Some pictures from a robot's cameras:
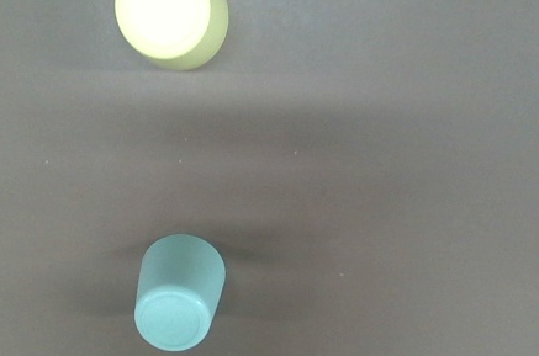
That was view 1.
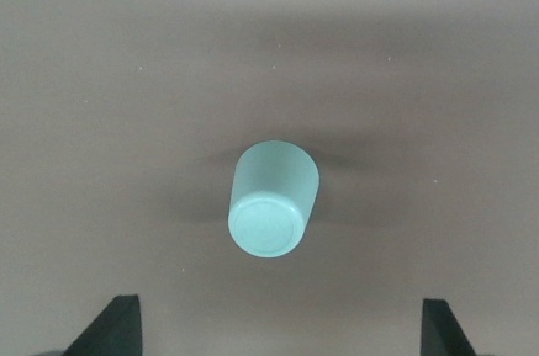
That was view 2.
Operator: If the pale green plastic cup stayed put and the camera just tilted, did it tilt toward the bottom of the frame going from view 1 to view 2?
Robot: yes
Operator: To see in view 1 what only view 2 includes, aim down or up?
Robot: down
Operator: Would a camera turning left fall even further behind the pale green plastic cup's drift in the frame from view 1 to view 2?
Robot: yes
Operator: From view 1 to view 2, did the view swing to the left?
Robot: yes
